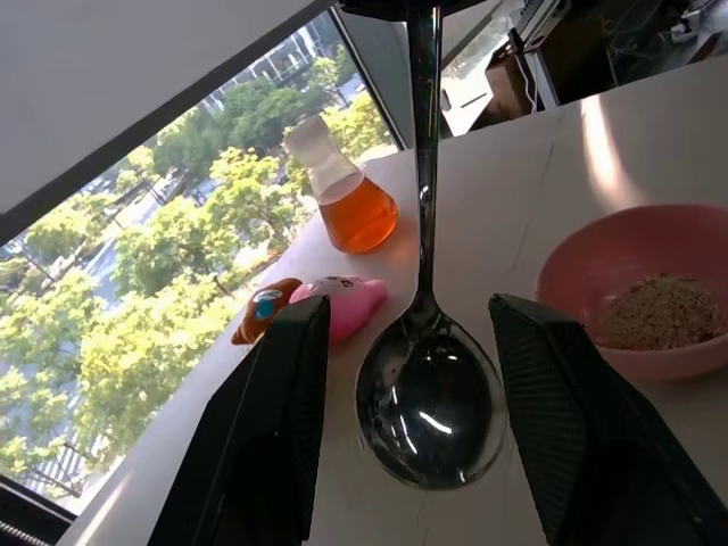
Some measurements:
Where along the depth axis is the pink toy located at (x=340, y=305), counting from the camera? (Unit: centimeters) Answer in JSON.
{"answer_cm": 41.9}
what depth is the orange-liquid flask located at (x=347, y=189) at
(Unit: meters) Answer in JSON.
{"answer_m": 0.527}
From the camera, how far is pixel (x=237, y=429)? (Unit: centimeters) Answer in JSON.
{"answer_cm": 6.2}
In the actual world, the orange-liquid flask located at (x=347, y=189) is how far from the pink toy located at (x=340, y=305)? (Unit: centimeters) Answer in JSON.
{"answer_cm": 16.7}
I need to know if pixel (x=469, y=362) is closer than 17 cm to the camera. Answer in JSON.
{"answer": true}
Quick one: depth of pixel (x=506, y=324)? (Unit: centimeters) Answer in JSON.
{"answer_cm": 9.6}
